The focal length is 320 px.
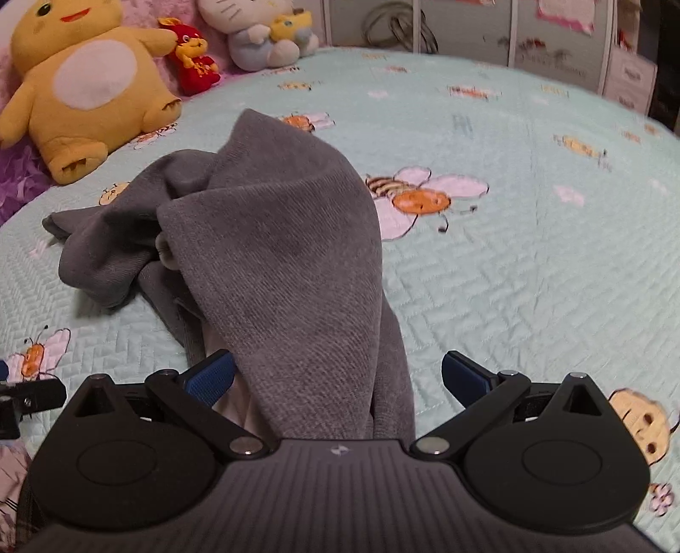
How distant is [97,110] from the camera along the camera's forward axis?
507mm

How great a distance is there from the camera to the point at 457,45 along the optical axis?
65.05 inches

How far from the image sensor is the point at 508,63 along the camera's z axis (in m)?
1.57

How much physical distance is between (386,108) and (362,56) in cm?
75.5

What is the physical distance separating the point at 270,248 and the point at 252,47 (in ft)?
4.03

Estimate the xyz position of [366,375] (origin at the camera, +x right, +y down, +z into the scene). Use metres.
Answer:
(0.010, 0.040, 0.128)

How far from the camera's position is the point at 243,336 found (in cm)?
16.7

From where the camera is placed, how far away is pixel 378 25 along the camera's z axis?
175.1 centimetres

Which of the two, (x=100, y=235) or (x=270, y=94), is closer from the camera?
(x=100, y=235)

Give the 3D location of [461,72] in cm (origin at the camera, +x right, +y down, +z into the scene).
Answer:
(40.7, -71.4, 87.3)

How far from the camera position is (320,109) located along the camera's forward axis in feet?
1.98

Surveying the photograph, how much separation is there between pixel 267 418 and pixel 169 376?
0.120ft

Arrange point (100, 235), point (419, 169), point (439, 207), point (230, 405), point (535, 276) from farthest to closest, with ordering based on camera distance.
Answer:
1. point (419, 169)
2. point (439, 207)
3. point (535, 276)
4. point (100, 235)
5. point (230, 405)

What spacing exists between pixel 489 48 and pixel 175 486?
7.974 ft

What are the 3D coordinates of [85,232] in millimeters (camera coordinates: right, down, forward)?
(-243, -45, 225)

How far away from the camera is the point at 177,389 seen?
0.251 ft

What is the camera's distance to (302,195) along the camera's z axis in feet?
0.65

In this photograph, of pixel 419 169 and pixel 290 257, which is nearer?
pixel 290 257

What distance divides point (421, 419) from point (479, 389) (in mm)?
110

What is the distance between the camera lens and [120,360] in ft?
0.76

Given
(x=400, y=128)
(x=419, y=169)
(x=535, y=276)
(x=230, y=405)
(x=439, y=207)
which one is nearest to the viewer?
(x=230, y=405)

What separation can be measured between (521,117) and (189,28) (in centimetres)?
113.0

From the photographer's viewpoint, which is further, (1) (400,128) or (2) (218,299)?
(1) (400,128)
